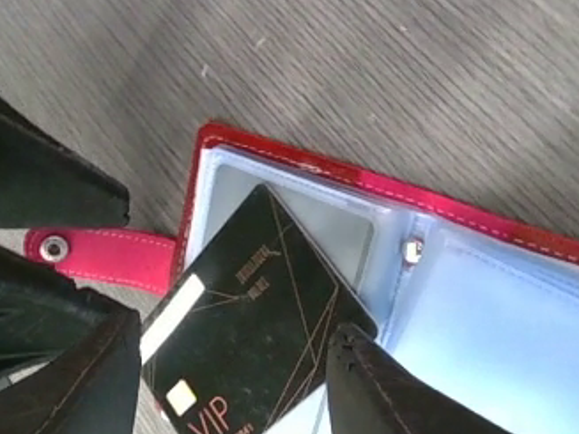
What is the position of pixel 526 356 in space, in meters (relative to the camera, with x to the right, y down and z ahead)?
(0.054, 0.032, 0.161)

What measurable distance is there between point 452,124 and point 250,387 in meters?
0.093

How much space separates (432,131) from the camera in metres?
0.178

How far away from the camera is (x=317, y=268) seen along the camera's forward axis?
186mm

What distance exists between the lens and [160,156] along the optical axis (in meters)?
0.232

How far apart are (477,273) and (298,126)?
0.219ft

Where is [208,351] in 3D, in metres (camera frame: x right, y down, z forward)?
(-0.025, 0.041, 0.210)

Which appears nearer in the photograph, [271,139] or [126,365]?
[126,365]

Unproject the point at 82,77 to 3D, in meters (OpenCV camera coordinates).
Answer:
(-0.076, -0.051, 0.250)

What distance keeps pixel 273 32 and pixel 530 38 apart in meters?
0.072

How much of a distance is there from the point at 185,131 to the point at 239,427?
3.73 inches

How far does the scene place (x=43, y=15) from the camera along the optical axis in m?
0.259

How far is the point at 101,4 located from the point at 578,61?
0.520 ft

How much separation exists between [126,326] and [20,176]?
9.5 centimetres

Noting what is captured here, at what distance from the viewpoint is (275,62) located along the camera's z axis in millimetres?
202

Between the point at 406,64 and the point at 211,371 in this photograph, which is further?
the point at 211,371

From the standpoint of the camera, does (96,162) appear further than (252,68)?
Yes

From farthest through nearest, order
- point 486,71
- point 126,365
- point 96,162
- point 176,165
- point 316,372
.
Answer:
point 96,162 > point 176,165 > point 316,372 > point 486,71 > point 126,365

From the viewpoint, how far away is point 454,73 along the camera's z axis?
0.569 feet

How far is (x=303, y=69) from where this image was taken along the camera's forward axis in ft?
0.647

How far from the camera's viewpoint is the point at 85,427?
0.095 metres

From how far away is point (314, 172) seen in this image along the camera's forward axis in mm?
197

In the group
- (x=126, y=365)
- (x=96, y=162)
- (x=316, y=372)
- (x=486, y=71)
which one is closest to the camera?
(x=126, y=365)
